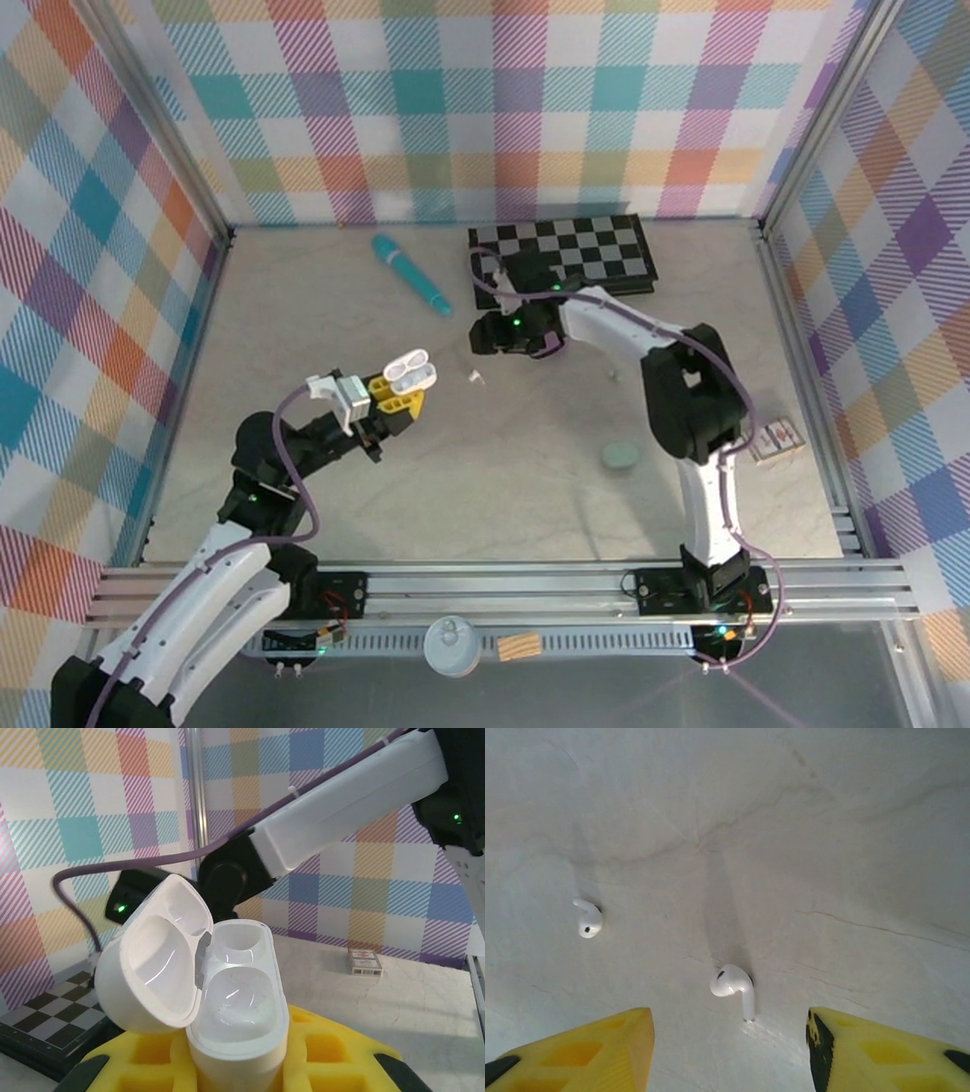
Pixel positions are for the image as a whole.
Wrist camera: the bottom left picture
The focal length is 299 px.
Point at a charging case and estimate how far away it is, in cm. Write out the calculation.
Position in the image: (236, 1024)
Opposite edges: (122, 928), (286, 1039)
Span in the image = sqrt((286 - 122)^2 + (1039 - 928)^2) = 198 px
Physical span: about 3.8 cm
Depth = focal length * physical span / span in the image = 299 * 3.8 / 198 = 5.7 cm
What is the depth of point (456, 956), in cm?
68.9
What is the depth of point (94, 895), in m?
0.679
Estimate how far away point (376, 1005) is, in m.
0.526
